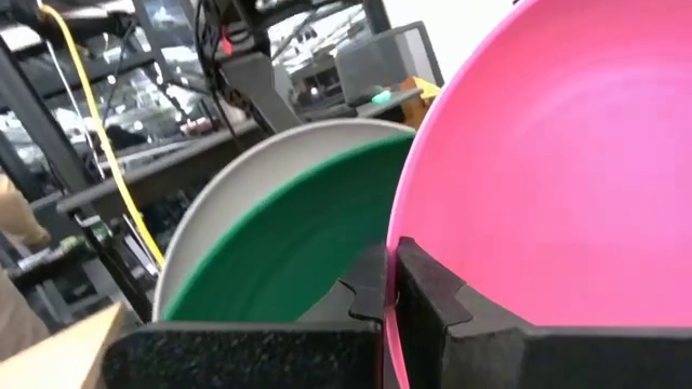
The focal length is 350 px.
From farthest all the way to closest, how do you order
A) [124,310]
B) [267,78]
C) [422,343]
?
[124,310] → [267,78] → [422,343]

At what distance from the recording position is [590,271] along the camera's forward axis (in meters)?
0.138

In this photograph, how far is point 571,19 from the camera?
0.115 m

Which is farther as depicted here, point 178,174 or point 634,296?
point 178,174

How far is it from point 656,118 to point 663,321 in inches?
3.18

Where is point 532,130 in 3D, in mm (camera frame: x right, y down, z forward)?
(69, -25, 130)

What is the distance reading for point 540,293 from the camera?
13.6 centimetres

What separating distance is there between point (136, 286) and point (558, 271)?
179.9 cm

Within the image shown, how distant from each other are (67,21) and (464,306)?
3.217 feet

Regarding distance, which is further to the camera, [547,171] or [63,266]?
[63,266]

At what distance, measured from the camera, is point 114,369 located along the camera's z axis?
0.037 meters

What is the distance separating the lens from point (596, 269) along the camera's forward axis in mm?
139

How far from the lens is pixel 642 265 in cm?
13.9

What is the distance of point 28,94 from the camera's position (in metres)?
0.587

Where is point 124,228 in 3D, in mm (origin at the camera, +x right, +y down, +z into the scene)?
(-431, 59, 668)

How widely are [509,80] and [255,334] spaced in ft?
0.390

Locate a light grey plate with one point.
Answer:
(249, 172)

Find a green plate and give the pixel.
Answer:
(292,249)

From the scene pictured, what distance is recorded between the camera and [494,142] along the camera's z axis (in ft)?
0.419
